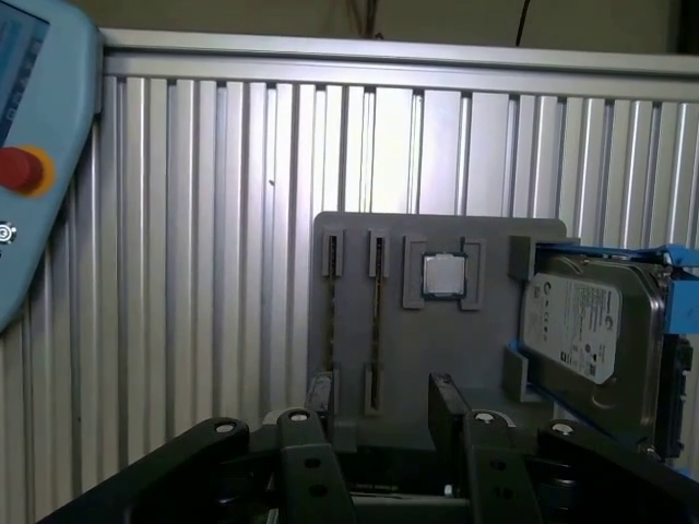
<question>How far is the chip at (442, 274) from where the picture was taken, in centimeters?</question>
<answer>34.0</answer>
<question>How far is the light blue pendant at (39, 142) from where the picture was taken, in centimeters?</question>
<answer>31.3</answer>
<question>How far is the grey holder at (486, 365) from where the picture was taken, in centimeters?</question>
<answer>35.8</answer>
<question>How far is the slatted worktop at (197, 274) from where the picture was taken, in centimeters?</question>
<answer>35.6</answer>
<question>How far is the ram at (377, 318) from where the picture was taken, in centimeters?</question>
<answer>35.0</answer>
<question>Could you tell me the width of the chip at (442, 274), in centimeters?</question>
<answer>3.3</answer>
